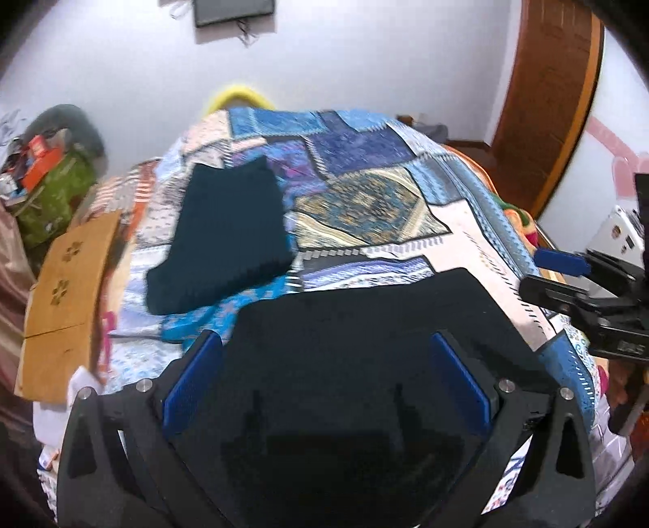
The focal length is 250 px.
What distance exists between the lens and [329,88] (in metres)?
1.232

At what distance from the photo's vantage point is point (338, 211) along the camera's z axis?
0.376m

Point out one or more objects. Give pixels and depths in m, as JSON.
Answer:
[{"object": "patchwork bedspread", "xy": [365, 202], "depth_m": 0.387}, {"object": "folded dark garment", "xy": [227, 240], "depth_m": 0.364}, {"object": "black pants", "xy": [365, 325], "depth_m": 0.220}]

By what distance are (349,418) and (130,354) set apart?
31.4cm

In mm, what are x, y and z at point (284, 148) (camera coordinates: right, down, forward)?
(-97, -270, 545)

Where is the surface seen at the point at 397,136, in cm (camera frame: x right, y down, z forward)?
(17.1, -29.8, 52.4)

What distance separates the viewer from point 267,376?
200 millimetres

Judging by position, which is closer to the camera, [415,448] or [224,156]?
[415,448]

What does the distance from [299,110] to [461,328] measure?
1.484 m

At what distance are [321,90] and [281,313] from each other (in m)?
1.459

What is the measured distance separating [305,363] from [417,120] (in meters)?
1.922

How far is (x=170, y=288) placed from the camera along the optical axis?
32.6cm

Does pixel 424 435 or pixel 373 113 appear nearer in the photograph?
pixel 424 435

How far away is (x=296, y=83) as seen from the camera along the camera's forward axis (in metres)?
1.147

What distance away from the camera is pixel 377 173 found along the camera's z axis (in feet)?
1.423

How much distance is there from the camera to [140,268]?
0.361 m

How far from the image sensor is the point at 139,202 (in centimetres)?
62.5
